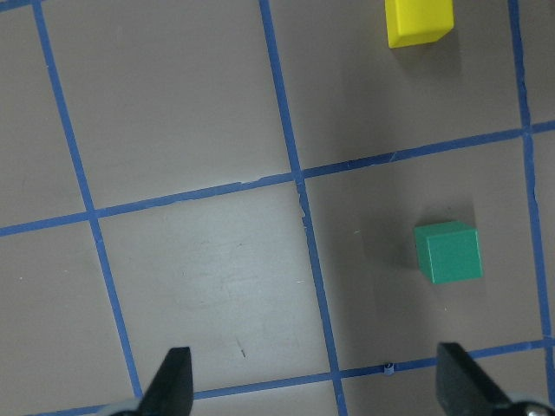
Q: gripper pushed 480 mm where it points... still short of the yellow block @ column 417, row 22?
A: no
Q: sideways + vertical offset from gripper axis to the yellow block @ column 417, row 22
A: right 10.9 cm / up 20.2 cm
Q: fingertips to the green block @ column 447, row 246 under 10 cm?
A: no
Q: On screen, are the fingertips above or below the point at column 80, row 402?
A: above
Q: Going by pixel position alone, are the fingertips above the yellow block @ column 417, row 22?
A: no
